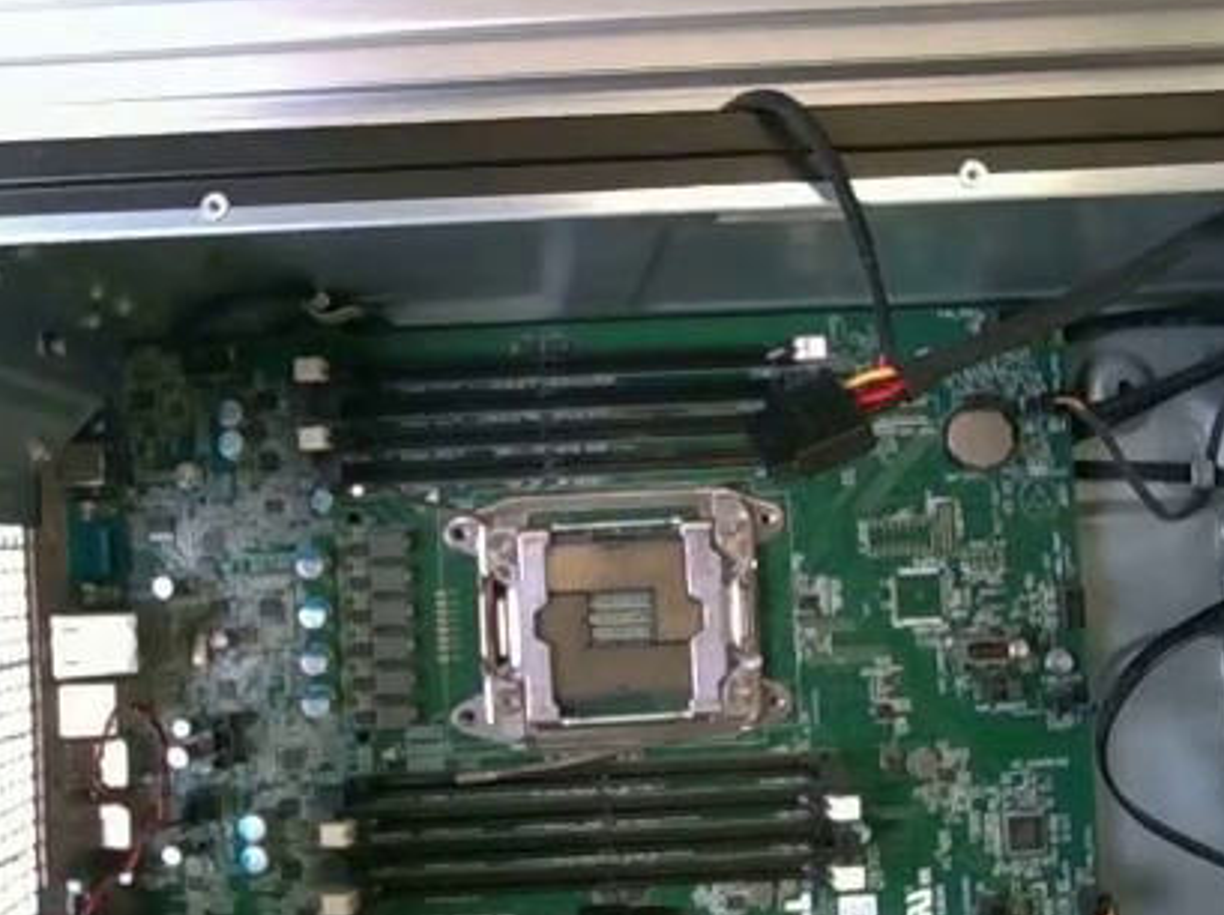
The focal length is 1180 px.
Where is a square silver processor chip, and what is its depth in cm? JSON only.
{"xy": [620, 590], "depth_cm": 36.1}
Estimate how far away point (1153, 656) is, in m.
0.363
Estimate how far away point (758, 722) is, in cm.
36.1
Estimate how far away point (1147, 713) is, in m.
0.376
